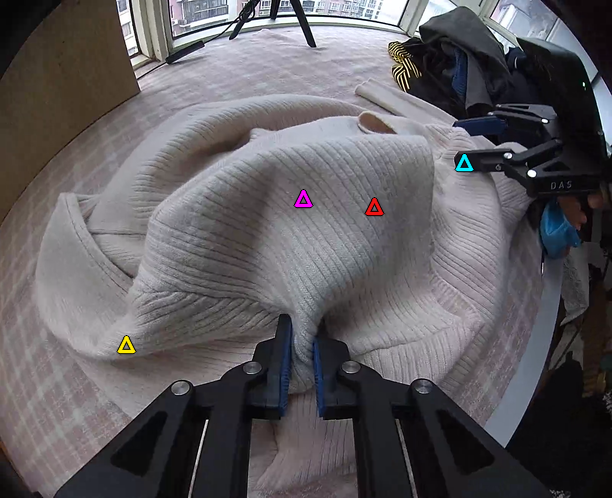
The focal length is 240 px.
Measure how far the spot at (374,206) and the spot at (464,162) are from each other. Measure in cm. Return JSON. {"estimate_cm": 13.7}
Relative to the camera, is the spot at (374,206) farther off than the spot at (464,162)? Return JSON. {"estimate": false}
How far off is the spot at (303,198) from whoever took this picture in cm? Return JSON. {"estimate_cm": 11.1}
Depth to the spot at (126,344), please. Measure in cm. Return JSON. {"estimate_cm": 10.4}
